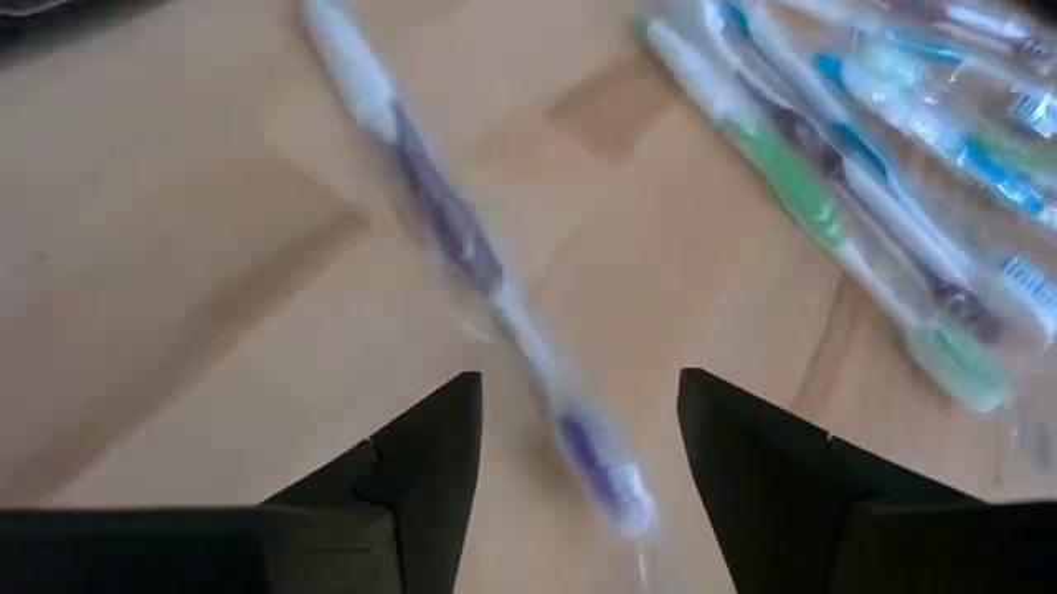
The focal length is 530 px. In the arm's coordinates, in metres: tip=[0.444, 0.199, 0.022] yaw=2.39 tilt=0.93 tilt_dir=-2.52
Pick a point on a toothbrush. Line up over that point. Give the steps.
Toothbrush: pixel (948, 353)
Going straight down, the gripper lands at: (556, 421)
Error right in the picture ≈ 0.140 m
Error up in the picture ≈ 0.036 m
Picture right, in the arm's axes = (cos(yaw), sin(yaw)) = (cos(2.39), sin(2.39)) = (-0.731, 0.683)
Picture up, in the arm's axes = (-sin(yaw), cos(yaw)) = (-0.683, -0.731)
Move = error right * picture right + error up * picture up = 0.140 * (-0.731, 0.683) + 0.036 * (-0.683, -0.731) = (-0.127, 0.069) m
Goal = tip + move = (0.444, 0.199) + (-0.127, 0.069) = (0.317, 0.268) m
Distance to move = sqrt((-0.127)^2 + 0.069^2) = 0.145 m
Lined up before moving (within 0.02 m)? 0.145 >= 0.02, so no
